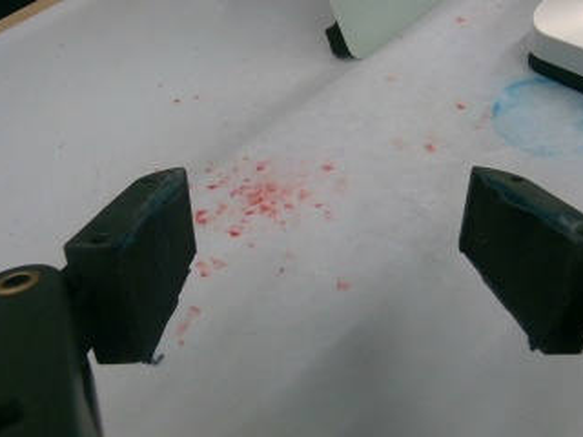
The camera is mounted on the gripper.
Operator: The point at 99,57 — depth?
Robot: 29.3 centimeters
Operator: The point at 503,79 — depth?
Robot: 18.5 centimeters
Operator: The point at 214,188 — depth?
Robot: 19.0 centimeters
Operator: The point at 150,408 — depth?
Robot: 13.8 centimeters
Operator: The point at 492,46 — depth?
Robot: 19.9 centimeters
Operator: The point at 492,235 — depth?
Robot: 9.5 centimeters
